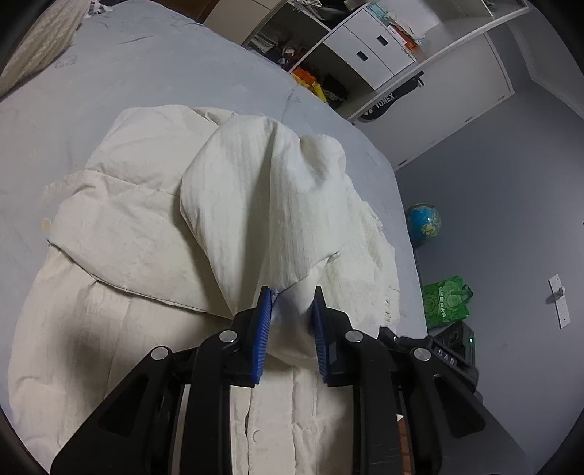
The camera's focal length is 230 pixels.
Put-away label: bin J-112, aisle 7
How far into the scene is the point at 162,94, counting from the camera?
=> 293mm
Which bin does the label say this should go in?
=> Bin J-112
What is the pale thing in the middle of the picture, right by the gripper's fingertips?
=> Bunched-up cream fabric
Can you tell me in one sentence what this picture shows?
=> A robot gripper with dark fingers and blue tips is at a rumpled pile of cream fabric, with open shelving and a few small items in the background.
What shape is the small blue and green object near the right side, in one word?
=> Round
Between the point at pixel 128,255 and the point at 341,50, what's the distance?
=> 1538mm
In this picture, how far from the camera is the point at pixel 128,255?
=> 149mm
